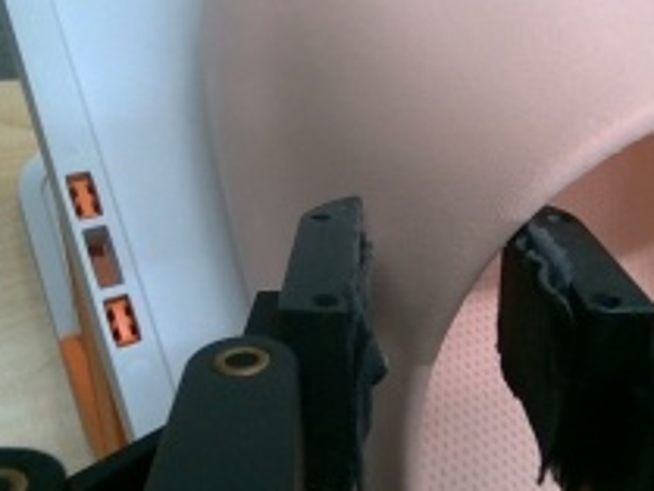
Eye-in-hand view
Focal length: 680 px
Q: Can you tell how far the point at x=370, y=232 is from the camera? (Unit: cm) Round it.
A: Approx. 10 cm.
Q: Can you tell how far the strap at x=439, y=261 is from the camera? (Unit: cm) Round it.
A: Approx. 9 cm.
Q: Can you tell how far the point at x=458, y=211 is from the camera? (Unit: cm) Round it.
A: Approx. 9 cm.
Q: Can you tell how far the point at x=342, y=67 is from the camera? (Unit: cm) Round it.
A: Approx. 11 cm.
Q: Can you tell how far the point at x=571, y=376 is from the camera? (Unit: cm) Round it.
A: Approx. 8 cm.
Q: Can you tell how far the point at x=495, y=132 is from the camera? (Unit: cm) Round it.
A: Approx. 9 cm.
